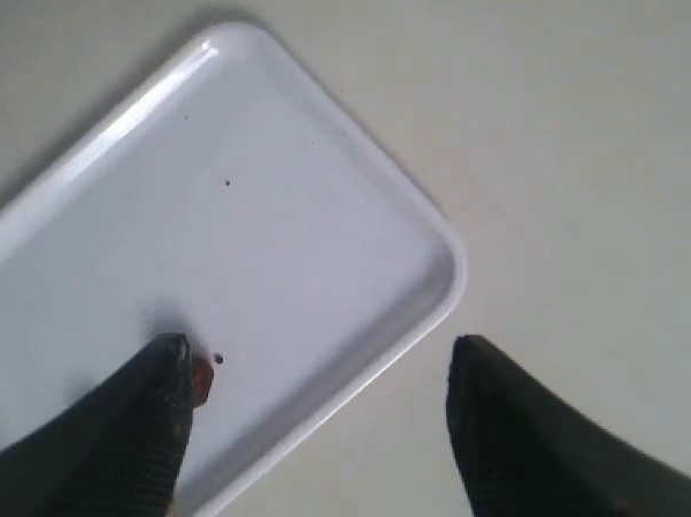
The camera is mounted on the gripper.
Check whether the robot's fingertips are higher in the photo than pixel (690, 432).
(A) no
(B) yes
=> B
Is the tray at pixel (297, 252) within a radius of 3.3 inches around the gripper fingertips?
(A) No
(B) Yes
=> A
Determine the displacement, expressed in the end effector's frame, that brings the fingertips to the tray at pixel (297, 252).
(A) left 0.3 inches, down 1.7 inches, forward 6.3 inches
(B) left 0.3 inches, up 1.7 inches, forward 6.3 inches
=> A
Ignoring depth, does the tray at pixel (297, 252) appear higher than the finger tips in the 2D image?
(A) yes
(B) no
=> A
